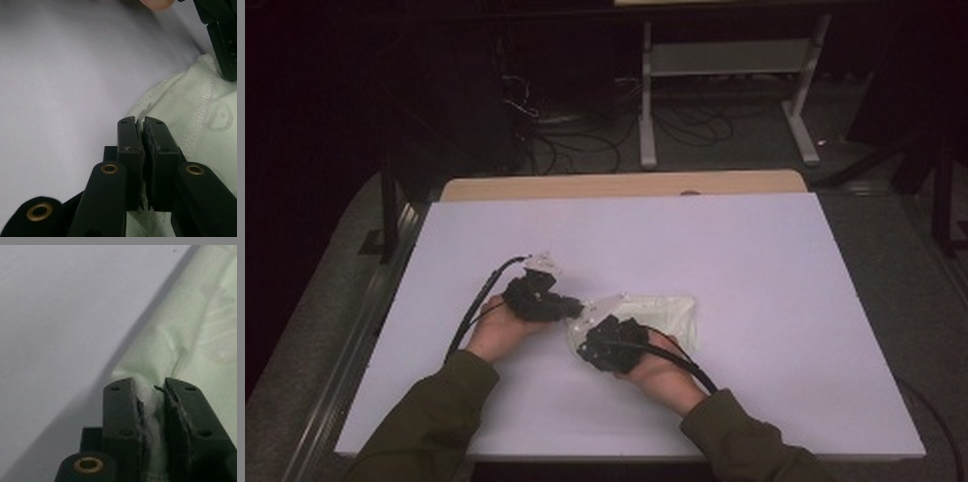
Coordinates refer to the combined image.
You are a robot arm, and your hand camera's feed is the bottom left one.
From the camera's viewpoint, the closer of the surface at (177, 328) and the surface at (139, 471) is the surface at (139, 471).
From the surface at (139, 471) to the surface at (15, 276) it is 90 millimeters.
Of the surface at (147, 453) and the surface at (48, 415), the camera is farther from the surface at (48, 415).
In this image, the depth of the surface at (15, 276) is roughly 132 millimeters.
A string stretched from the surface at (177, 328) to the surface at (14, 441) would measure 59 millimeters.
